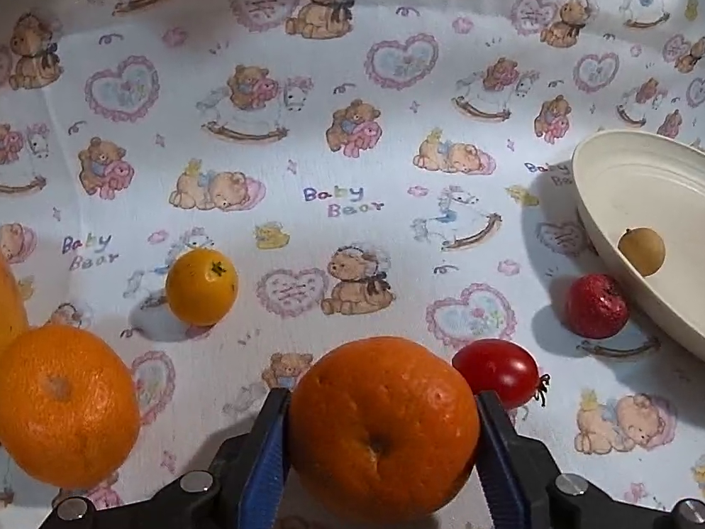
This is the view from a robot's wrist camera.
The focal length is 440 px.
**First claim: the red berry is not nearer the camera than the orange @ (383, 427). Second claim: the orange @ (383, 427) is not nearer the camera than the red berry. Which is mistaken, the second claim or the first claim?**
the second claim

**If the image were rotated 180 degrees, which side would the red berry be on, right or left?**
left

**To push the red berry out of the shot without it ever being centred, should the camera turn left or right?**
left

